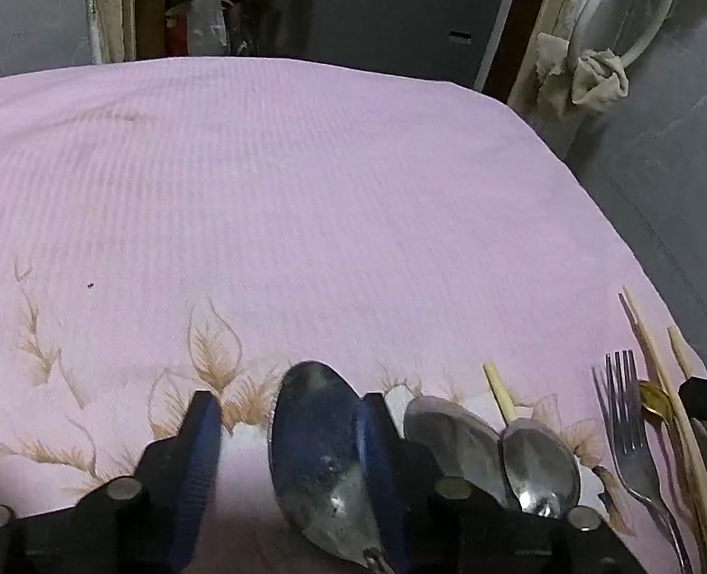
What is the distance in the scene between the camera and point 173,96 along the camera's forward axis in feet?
0.742

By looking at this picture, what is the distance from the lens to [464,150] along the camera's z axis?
0.274 meters

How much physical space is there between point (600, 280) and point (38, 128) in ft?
1.040

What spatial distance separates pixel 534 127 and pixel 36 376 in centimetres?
85.6

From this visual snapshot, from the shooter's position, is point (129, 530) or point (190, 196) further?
point (190, 196)

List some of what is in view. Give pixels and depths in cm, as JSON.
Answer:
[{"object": "pink flowered cloth", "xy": [223, 221], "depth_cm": 17.8}, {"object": "large steel spoon", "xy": [318, 461], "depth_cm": 10.1}, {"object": "fork", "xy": [627, 424], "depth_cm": 16.2}, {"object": "gold spoon", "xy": [656, 402], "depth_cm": 17.3}]

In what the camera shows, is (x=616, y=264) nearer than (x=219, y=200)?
No

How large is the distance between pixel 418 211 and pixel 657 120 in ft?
2.170

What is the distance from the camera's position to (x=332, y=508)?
3.95 inches

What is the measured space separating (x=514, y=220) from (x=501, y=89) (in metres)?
0.692

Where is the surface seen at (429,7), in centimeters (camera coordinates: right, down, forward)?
(20.1, -65.1, 89.8)

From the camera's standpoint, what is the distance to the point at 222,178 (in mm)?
194

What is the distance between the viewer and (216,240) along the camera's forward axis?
170mm

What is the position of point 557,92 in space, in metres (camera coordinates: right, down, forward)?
(0.339, -0.308, 0.623)

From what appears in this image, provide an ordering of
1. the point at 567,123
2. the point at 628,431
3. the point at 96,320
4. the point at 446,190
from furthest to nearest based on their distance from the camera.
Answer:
the point at 567,123 → the point at 446,190 → the point at 628,431 → the point at 96,320

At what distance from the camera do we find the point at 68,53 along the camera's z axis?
0.460 metres

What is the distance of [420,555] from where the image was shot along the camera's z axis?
2.52 inches

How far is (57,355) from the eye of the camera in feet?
0.399
